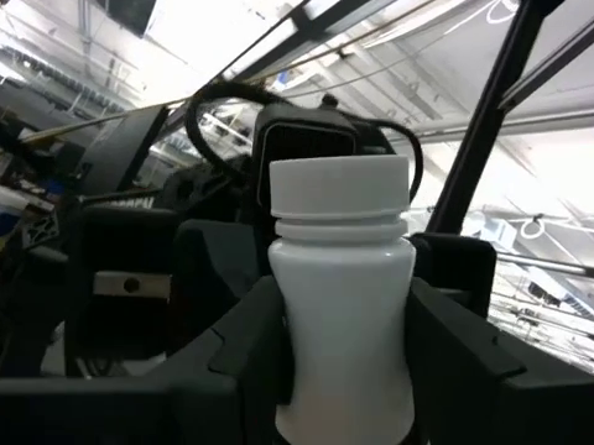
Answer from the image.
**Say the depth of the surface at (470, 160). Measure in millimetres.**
521 mm

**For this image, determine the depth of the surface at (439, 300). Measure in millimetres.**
89 mm

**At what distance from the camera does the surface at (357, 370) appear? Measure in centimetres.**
8.9 cm

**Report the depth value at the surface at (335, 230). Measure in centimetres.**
8.6 cm

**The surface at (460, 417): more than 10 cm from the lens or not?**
nope

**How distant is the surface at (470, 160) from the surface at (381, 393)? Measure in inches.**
19.4 in

